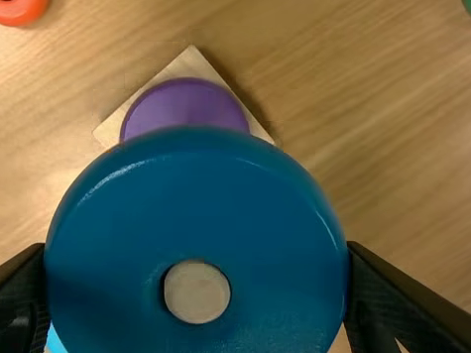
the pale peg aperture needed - 1.4 cm
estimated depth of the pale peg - 8.2 cm
